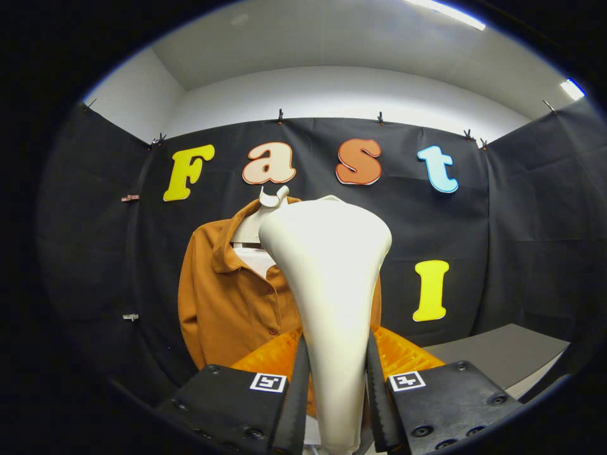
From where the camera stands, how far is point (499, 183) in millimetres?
712

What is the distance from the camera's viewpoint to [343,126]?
88.5 centimetres

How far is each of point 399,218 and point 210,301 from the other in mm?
762

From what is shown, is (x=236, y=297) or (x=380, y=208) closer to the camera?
(x=236, y=297)

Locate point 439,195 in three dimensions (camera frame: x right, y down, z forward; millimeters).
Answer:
(607, -177, 785)

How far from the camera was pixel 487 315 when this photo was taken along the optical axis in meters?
0.633

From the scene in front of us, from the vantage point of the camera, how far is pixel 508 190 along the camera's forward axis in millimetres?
654

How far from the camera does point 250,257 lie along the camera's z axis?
1.253 feet

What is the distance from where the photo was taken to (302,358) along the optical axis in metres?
0.088

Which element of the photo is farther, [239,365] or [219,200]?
[219,200]

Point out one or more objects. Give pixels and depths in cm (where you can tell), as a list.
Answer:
- white garment steamer (329, 284): 10.6 cm
- grey tabletop (498, 357)
- white hanger (258, 221)
- black cloth wall (530, 239)
- brown button-up shirt (227, 296): 37.1 cm

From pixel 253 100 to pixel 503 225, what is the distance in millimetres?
1766

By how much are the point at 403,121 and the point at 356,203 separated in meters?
0.688

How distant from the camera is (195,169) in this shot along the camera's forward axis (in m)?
0.904

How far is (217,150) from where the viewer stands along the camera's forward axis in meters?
0.919

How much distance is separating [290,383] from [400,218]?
849 millimetres

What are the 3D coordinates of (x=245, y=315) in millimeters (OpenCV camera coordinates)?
(-119, 191, 357)

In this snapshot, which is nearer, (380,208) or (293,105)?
(380,208)
